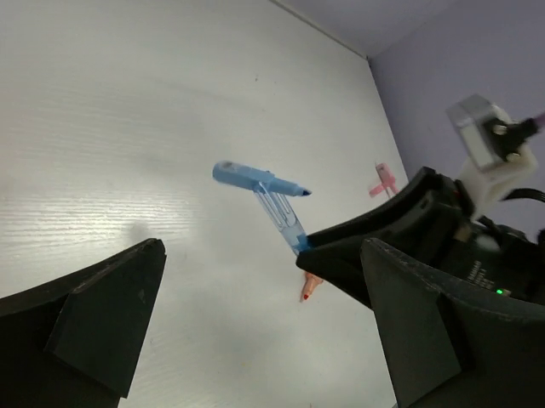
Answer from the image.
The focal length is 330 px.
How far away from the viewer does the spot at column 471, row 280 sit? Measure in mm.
218 mm
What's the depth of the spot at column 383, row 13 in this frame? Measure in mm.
756 mm
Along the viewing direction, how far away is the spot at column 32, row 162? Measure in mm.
250 mm
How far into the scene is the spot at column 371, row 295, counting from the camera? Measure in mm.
144 mm
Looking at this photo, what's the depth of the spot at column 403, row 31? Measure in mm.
828 mm
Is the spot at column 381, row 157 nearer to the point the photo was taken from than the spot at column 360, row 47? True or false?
true
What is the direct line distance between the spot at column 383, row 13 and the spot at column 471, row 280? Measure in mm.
742 mm
